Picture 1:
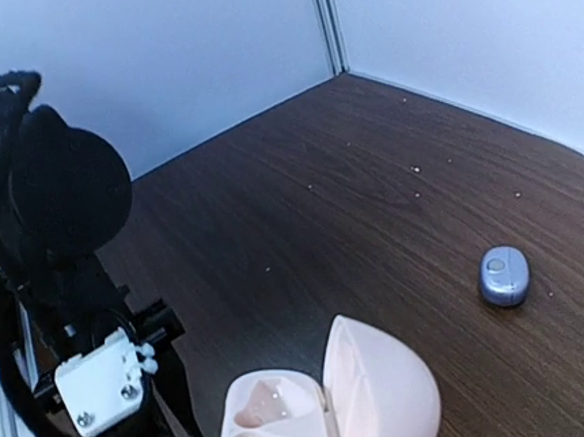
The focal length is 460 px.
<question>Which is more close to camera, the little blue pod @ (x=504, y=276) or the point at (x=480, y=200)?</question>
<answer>The little blue pod @ (x=504, y=276)</answer>
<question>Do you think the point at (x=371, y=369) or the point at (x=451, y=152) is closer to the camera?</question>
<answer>The point at (x=371, y=369)</answer>
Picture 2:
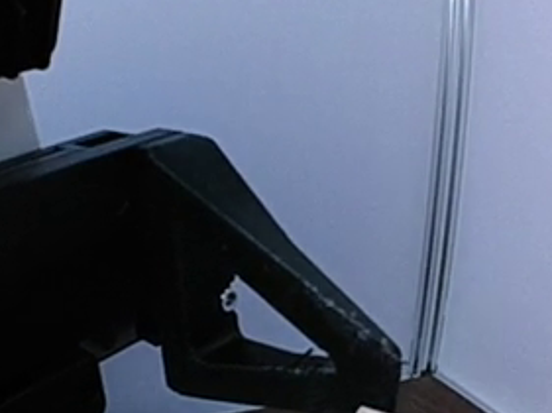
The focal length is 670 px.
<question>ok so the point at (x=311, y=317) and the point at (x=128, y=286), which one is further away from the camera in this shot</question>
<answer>The point at (x=128, y=286)</answer>
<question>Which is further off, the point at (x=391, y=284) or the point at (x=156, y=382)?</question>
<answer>The point at (x=391, y=284)</answer>
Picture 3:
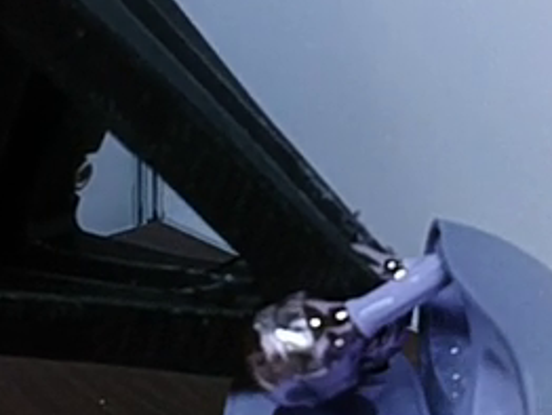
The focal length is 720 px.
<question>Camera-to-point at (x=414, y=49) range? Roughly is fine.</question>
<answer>Approximately 66 cm</answer>
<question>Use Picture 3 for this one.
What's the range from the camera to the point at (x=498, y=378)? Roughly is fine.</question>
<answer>Approximately 7 cm</answer>
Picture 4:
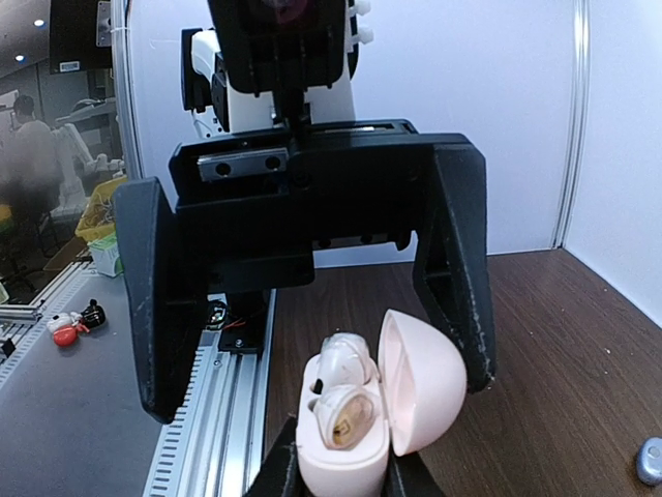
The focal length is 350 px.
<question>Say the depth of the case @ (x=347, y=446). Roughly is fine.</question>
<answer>Approximately 6 cm</answer>
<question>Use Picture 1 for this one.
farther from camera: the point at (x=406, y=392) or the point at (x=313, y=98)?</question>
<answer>The point at (x=313, y=98)</answer>
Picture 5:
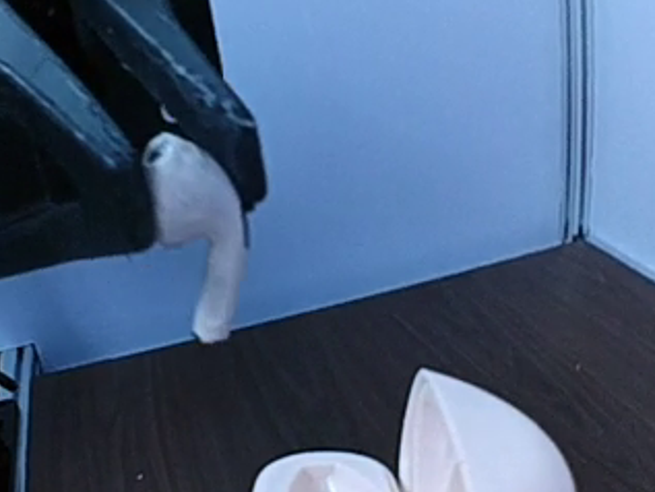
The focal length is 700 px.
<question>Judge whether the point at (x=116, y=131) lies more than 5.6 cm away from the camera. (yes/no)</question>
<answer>Yes</answer>
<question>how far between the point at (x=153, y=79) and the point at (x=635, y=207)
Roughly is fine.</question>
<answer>Approximately 82 cm</answer>
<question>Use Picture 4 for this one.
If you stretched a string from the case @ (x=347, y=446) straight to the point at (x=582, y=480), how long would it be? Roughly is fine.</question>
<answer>Approximately 40 cm</answer>
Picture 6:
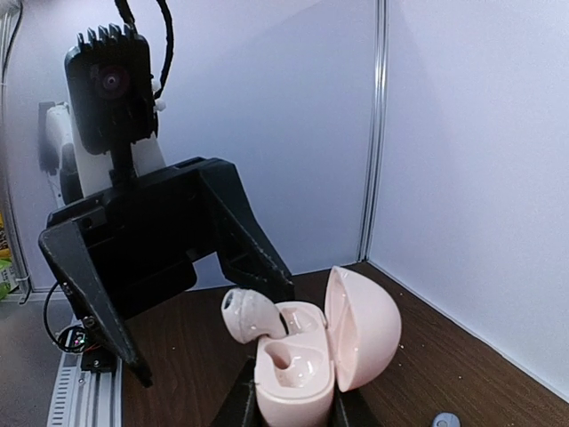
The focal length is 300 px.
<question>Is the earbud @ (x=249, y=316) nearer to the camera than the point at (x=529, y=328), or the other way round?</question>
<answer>The earbud @ (x=249, y=316)</answer>
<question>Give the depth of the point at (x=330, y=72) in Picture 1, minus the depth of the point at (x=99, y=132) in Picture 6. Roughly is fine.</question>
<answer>86 cm</answer>
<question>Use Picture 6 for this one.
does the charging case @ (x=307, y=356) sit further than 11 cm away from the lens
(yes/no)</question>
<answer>No</answer>
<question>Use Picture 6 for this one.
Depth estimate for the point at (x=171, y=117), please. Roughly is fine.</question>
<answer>Approximately 63 cm</answer>
